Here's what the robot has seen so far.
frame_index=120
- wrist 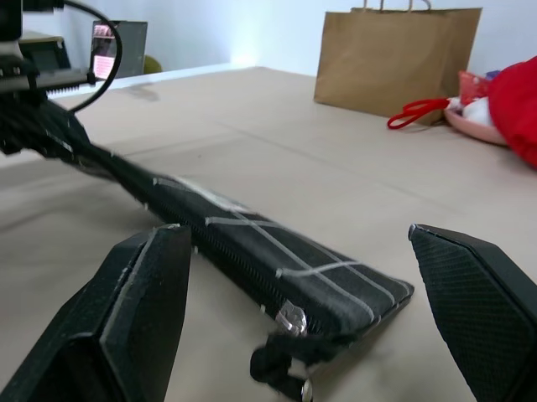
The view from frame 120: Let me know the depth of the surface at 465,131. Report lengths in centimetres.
44.0
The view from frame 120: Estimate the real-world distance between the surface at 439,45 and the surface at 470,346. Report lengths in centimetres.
50.3
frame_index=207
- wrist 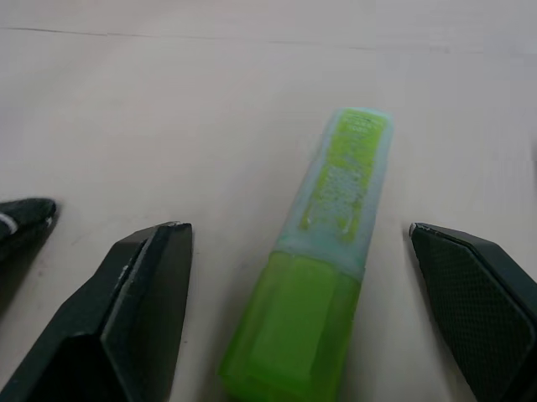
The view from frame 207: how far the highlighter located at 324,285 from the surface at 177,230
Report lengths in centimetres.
3.8
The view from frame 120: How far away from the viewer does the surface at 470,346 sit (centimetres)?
7.2
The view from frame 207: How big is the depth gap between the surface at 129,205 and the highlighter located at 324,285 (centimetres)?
3.5
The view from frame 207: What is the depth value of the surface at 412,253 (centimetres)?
9.9
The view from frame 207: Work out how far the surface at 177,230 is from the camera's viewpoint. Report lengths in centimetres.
8.2
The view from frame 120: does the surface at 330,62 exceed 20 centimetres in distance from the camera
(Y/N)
Y
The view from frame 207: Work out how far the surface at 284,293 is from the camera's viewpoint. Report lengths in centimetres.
7.6
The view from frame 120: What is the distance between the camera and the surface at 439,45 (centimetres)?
46.1
